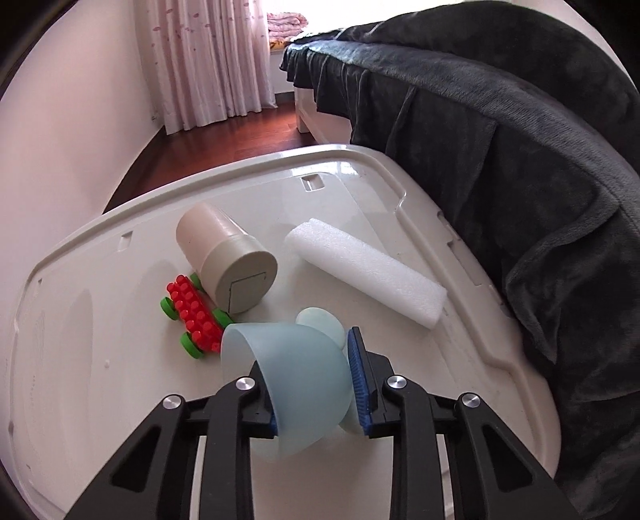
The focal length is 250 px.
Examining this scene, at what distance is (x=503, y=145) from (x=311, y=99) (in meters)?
0.838

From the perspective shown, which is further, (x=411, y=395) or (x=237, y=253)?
(x=237, y=253)

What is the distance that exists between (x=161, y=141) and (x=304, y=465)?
1.897m

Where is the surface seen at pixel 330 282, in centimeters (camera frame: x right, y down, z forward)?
(0.6, 0.3, 18.0)

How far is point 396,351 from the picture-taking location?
0.488 ft

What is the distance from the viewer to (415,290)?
0.491 ft

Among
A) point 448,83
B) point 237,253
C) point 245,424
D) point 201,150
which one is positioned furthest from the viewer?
point 201,150

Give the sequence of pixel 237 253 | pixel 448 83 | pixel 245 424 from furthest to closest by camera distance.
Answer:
pixel 448 83, pixel 237 253, pixel 245 424

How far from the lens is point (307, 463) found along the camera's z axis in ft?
0.363

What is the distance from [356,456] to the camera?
112 millimetres

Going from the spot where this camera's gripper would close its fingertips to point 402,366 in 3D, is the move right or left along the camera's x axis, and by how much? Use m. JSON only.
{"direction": "right", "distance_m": 0.049}

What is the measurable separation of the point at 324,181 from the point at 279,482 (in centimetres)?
26.6

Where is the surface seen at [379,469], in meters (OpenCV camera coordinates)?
(0.032, 0.109, 0.106)

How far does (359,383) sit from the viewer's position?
0.270 ft

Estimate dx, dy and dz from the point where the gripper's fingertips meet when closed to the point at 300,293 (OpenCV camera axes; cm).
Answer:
(-1.7, -2.6, 4.7)

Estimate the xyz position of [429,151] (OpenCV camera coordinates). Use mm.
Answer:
(112, -133, 216)

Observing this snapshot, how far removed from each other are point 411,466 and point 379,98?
373mm

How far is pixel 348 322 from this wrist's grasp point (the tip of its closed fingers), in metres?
0.038

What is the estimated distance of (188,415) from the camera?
62 mm

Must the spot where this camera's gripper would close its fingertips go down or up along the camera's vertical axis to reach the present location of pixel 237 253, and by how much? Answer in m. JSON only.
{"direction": "up", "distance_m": 0.050}

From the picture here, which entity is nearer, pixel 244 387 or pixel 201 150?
pixel 244 387

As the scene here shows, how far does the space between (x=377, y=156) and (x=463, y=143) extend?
4.84 inches

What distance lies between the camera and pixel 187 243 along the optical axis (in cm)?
14.9

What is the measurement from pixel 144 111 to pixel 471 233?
1.847 meters

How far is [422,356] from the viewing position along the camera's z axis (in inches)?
5.72

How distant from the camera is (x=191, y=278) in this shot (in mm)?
158
